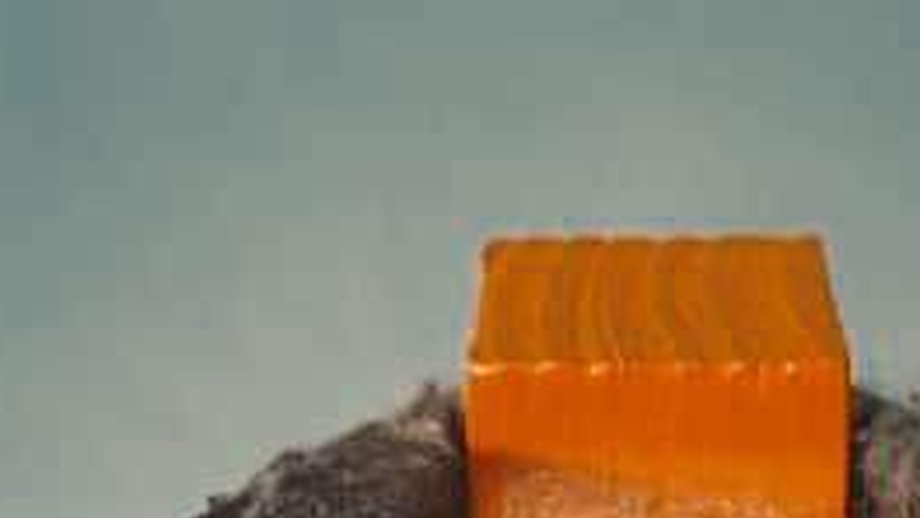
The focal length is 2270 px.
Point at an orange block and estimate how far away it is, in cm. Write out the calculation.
Position in the image: (659, 379)
Endpoints: (470, 472), (848, 472)
Size in pixels = 848 − 470 = 378 px
True size ≈ 2.3 cm
Distance = focal length × true size / size in pixels = 2270 × 2.3 / 378 = 13.8 cm
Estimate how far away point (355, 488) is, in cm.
12.5
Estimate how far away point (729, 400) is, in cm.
13.1
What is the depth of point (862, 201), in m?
0.39
